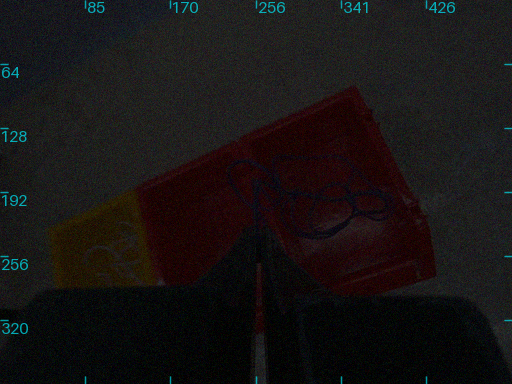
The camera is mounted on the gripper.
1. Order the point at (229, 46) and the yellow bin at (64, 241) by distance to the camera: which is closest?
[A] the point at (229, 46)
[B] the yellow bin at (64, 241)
B
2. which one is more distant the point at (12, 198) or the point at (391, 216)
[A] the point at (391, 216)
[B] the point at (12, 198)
B
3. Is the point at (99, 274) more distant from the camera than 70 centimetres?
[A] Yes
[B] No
B
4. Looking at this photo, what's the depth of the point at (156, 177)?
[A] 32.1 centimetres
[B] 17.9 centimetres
A
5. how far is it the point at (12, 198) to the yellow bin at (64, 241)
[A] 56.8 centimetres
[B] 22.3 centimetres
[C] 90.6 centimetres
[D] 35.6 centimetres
B
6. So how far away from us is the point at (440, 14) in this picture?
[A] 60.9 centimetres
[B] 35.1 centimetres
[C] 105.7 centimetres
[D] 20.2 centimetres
B
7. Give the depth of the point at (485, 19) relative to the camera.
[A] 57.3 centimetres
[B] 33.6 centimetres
B
